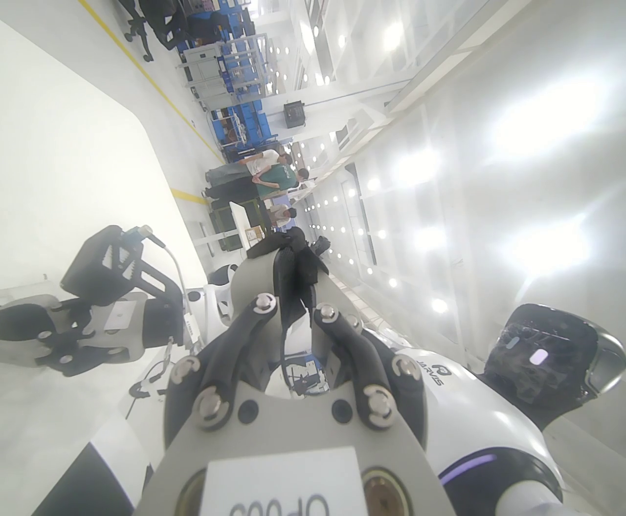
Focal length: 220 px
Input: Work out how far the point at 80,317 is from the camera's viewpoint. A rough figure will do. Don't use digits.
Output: Twenty-two centimetres.
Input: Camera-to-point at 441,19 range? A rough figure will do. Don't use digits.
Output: Two hundred ninety-seven centimetres.
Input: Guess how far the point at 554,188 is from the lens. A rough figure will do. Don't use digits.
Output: One hundred ninety-four centimetres.
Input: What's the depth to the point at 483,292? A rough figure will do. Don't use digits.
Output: Three hundred seventeen centimetres.
